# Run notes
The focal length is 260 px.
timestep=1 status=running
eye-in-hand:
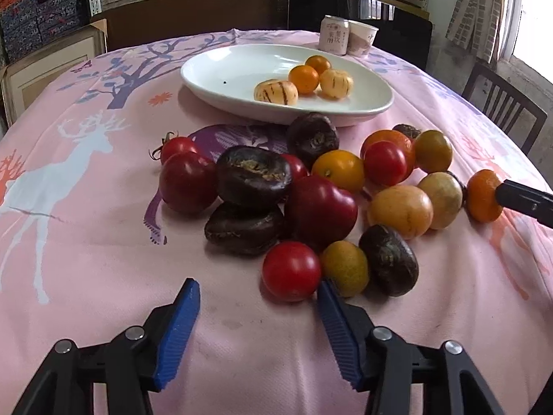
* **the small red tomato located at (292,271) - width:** 30 mm
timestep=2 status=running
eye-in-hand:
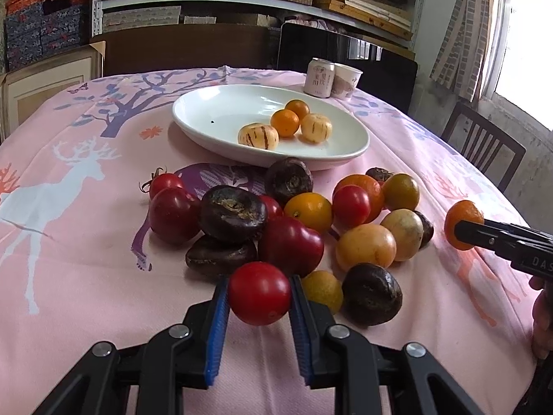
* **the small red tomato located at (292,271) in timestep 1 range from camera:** 115 mm
